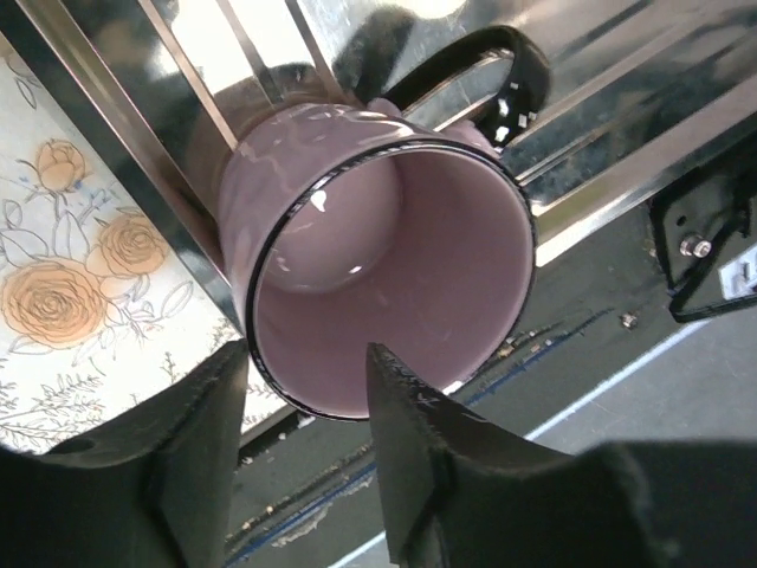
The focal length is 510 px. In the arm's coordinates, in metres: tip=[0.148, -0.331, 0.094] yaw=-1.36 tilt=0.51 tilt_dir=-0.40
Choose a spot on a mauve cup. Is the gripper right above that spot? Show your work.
Mauve cup: at (377, 237)
Spot straight below the gripper: (248, 251)
Offset right in the image ≈ 0.054 m
Offset up in the image ≈ 0.005 m
Image right, in the arm's axes = (cos(yaw), sin(yaw)) = (cos(-1.36), sin(-1.36)) = (0.209, -0.978)
Image up, in the arm's axes = (-sin(yaw), cos(yaw)) = (0.978, 0.209)
Move = offset right * image right + offset up * image up = 0.054 * (0.209, -0.978) + 0.005 * (0.978, 0.209) = (0.016, -0.052) m
Goal = tip + move = (0.148, -0.331) + (0.016, -0.052) = (0.164, -0.383) m
Length of the move = sqrt(0.016^2 + (-0.052)^2) = 0.054 m
Lined up (within 0.02 m)? 0.054 >= 0.02, so no
